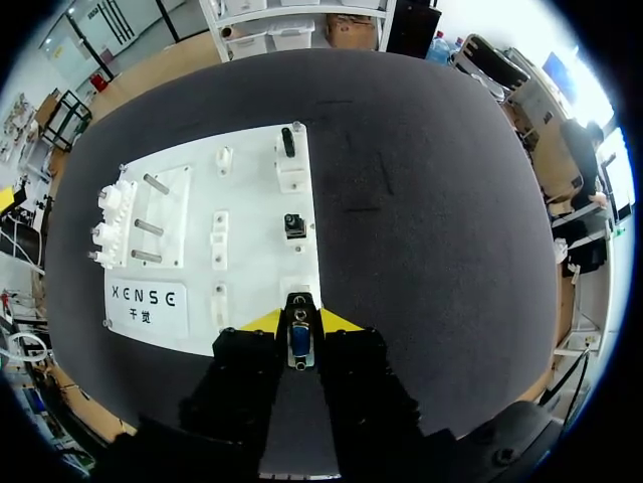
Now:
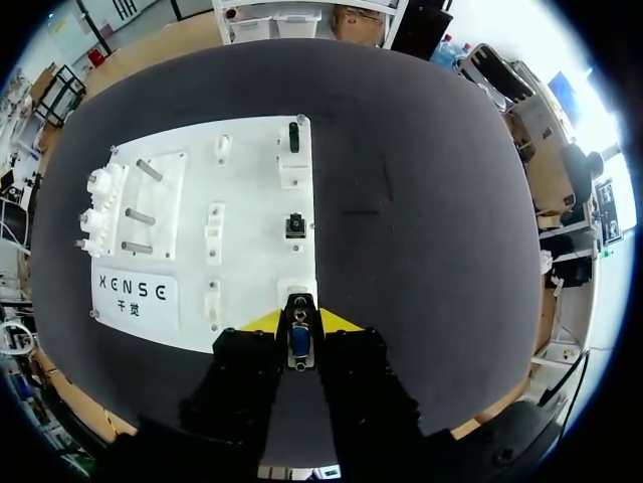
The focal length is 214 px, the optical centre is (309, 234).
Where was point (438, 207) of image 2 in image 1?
[441, 200]
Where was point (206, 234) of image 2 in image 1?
[212, 241]
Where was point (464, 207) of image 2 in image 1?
[469, 198]
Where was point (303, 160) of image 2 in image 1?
[300, 164]
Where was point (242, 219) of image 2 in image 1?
[245, 225]
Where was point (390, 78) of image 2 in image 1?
[382, 79]
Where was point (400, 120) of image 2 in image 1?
[395, 117]
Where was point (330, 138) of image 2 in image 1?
[326, 141]
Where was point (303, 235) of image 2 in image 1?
[304, 236]
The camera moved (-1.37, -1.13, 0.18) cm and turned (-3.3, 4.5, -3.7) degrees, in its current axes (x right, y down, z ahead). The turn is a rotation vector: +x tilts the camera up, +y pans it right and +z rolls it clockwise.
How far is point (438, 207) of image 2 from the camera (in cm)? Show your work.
Match in image 1: (441, 200)
Lens distortion: too large to triangulate
Depth ≈ 21.7 cm
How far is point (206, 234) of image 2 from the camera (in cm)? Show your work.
Match in image 1: (212, 241)
Lens distortion: too large to triangulate
Depth ≈ 18.5 cm
